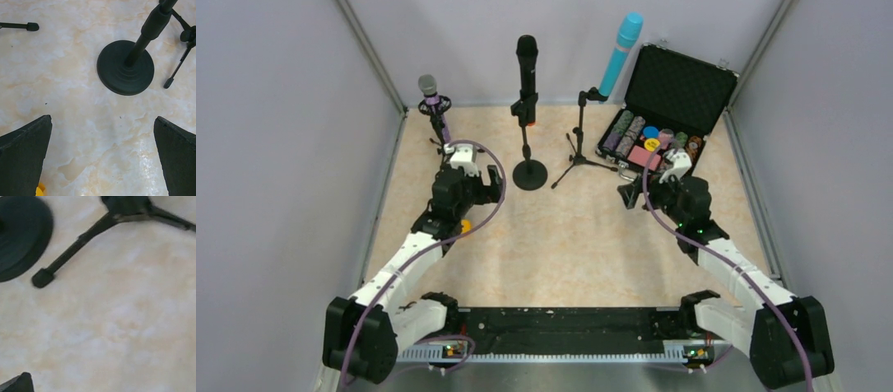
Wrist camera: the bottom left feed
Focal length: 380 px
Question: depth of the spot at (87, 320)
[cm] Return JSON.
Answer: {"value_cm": 35.3}

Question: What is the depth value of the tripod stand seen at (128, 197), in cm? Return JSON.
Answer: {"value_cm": 33.5}

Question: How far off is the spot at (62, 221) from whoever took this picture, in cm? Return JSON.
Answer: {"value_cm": 42.6}

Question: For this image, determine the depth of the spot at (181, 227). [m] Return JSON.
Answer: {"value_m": 0.330}

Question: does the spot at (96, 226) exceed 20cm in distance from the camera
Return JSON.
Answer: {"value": true}

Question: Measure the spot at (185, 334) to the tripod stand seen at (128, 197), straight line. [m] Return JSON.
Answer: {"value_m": 0.128}

